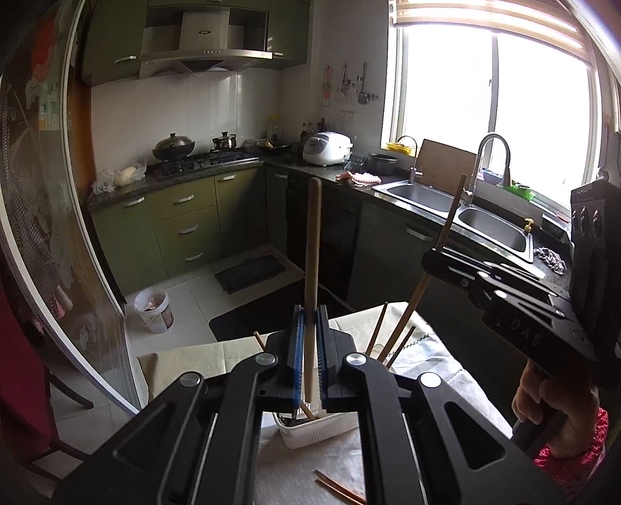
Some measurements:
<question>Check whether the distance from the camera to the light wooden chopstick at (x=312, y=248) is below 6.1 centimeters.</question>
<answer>No.</answer>
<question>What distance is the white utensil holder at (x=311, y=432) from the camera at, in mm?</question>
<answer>Estimated at 222 millimeters.</answer>
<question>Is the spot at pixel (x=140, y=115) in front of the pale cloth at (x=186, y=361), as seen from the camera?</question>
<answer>No.</answer>
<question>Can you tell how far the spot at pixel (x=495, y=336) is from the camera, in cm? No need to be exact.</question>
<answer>Depth: 71 centimeters.</answer>
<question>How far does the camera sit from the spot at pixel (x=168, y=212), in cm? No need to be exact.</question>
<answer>The depth is 133 centimeters.</answer>
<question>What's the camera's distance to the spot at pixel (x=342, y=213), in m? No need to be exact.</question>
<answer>Maybe 1.20 meters.</answer>
